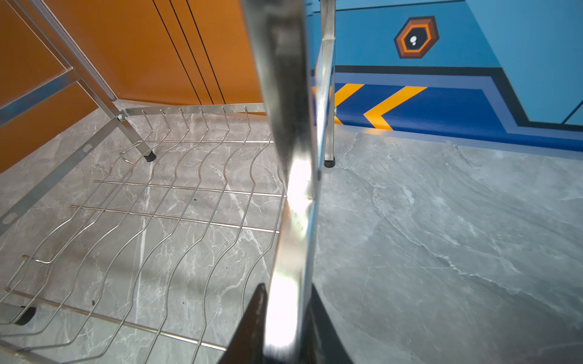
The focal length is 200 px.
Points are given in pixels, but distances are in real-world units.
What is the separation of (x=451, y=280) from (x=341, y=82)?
27.5cm

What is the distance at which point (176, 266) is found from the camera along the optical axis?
23.1 centimetres

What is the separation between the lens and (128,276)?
0.233 meters

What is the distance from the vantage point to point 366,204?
244 millimetres

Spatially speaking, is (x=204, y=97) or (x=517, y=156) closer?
(x=517, y=156)

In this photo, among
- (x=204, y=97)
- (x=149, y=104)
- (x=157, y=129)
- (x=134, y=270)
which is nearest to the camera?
(x=134, y=270)

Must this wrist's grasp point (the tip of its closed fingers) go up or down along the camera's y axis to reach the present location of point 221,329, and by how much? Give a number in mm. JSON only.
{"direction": "down", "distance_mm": 81}

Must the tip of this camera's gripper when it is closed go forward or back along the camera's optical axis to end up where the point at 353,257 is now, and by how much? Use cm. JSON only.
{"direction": "forward", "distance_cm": 11.5}

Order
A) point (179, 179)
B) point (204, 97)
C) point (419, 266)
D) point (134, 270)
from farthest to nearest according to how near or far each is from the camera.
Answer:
point (204, 97)
point (179, 179)
point (134, 270)
point (419, 266)

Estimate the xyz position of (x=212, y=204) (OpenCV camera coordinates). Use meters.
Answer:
(-0.098, 0.036, 0.279)

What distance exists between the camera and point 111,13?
1.316 feet

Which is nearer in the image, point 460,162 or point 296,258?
point 296,258

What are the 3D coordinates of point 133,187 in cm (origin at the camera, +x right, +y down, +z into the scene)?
(-24.0, 1.7, 32.5)

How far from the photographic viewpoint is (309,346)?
6.1 centimetres

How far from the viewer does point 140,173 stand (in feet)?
1.131

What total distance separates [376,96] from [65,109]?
0.740 m

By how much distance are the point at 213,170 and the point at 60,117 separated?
0.517 metres

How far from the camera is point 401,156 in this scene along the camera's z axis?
28.0cm

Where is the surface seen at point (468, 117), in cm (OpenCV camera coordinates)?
(26.0, -7.8, 28.9)

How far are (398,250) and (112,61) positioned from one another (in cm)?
69.5

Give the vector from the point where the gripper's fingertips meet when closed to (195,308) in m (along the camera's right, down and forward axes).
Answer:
(-0.087, 0.072, 0.107)

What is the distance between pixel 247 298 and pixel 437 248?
0.193 metres

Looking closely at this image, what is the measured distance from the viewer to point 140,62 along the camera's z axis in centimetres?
46.2

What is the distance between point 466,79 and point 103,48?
27.91 inches

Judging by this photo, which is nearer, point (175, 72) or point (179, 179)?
point (179, 179)

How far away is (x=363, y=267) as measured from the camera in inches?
7.96

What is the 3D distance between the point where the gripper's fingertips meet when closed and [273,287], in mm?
35
